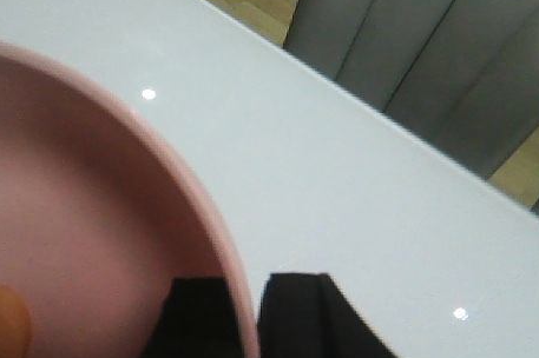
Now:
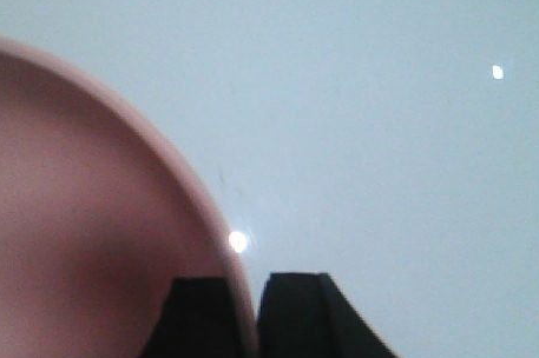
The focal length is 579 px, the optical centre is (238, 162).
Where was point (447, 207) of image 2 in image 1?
out of view
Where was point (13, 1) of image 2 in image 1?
hidden
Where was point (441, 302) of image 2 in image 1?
out of view
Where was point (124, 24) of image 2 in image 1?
[225, 211]
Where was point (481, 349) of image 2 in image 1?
out of view
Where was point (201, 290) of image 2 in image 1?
on the gripper
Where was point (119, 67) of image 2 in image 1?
hidden
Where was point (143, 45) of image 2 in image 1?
[243, 245]
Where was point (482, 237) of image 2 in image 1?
out of view
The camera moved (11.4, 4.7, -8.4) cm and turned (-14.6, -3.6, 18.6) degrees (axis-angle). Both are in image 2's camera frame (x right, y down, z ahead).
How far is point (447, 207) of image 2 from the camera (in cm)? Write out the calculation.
In image 1: out of view, so can't triangulate
Depth by eye: about 40.7 cm
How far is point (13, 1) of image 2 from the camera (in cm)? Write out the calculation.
In image 1: hidden, so can't triangulate
Depth by eye: about 53.7 cm
